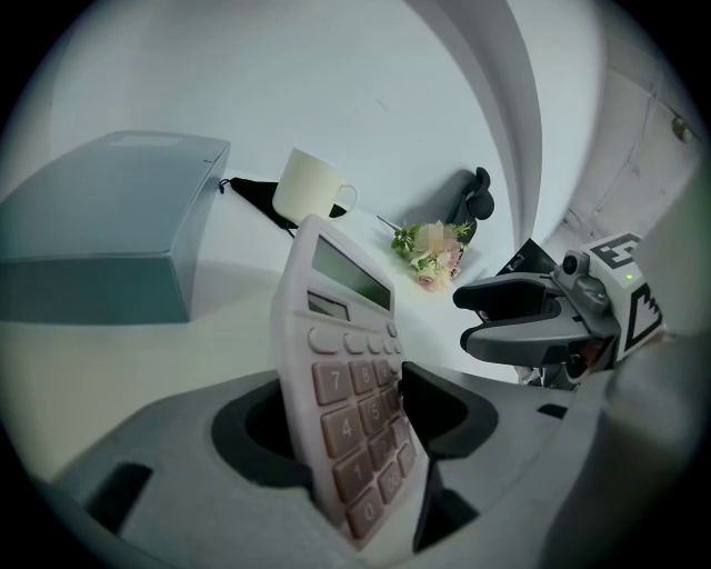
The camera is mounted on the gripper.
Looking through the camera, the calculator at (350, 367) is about 0.068 m away.
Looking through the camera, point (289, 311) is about 0.061 m away.
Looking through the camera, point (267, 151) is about 0.305 m away.
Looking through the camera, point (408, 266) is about 0.357 m away.
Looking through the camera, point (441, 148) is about 0.465 m away.
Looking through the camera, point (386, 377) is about 0.083 m away.
